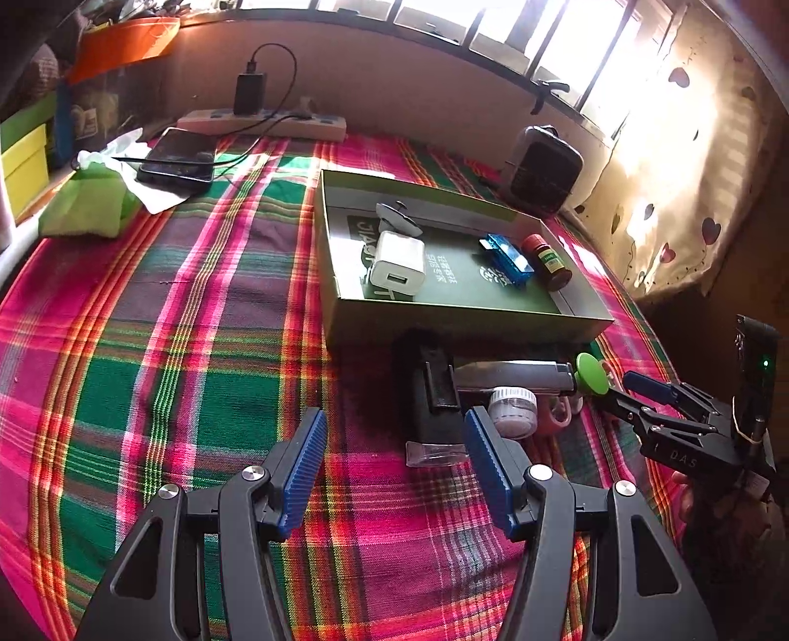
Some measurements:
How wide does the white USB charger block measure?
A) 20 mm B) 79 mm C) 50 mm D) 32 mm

D) 32 mm

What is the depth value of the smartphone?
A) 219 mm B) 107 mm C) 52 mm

A) 219 mm

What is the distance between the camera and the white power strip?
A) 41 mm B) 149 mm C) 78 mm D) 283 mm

D) 283 mm

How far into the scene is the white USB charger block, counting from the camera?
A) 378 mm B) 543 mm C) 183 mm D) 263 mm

C) 183 mm

